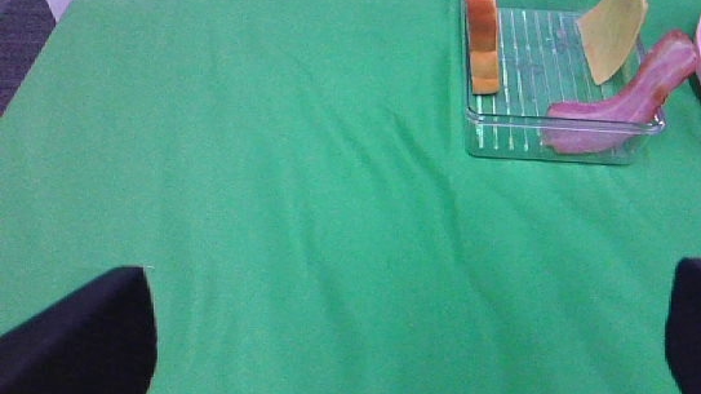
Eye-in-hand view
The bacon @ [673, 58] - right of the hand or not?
Yes
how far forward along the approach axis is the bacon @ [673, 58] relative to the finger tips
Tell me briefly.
Estimated 0.315 meters.
